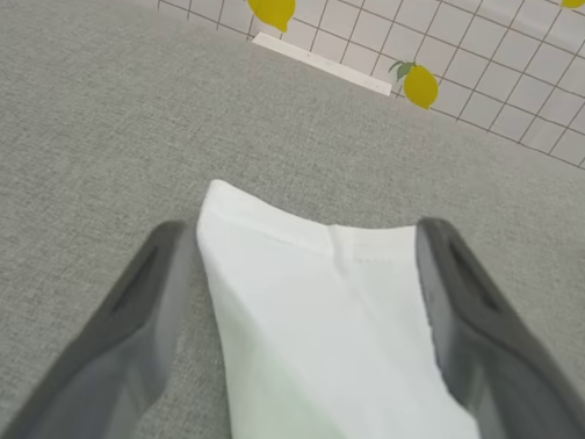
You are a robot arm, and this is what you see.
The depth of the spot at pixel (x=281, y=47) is 0.83 m.
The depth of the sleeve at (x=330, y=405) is 0.17 m.
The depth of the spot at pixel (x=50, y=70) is 0.26 m.
